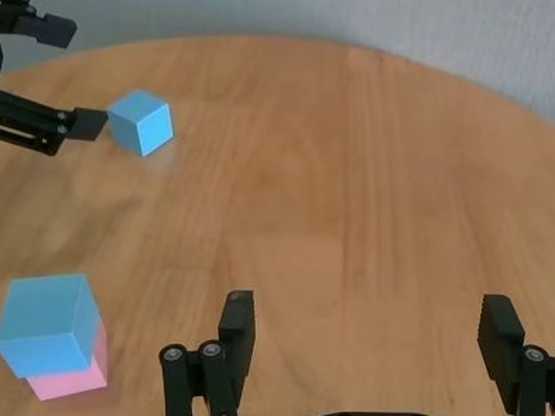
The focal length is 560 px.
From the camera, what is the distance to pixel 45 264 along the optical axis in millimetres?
336

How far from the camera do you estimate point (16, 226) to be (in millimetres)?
355

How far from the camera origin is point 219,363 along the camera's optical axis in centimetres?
14.1

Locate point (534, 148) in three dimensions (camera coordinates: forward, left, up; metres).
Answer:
(0.408, -0.197, 0.045)

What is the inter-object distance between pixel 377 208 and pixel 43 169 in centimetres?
22.7

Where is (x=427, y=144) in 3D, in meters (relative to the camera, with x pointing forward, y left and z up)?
(0.412, -0.114, 0.048)

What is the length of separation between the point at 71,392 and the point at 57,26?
0.693 feet

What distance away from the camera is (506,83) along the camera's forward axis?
0.457 metres

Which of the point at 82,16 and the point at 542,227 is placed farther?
the point at 82,16

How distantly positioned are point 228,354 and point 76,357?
0.124m

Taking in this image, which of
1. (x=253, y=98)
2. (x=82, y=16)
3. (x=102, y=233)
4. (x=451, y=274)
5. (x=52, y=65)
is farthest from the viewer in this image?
(x=82, y=16)

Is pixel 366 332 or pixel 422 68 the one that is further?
pixel 422 68

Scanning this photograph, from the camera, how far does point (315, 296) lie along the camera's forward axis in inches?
12.53

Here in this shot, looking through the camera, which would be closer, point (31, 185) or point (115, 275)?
point (115, 275)

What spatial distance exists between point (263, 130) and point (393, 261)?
15.0cm

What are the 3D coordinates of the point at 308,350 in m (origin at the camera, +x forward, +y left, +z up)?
(0.296, -0.017, -0.073)

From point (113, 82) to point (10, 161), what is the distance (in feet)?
0.362

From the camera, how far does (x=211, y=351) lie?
0.480 feet

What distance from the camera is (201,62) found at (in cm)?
48.9

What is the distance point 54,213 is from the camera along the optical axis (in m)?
0.363

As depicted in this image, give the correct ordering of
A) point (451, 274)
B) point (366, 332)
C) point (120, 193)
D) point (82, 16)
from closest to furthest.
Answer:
point (366, 332) < point (451, 274) < point (120, 193) < point (82, 16)

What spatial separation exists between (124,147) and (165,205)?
0.067m

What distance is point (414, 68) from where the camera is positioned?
0.488m
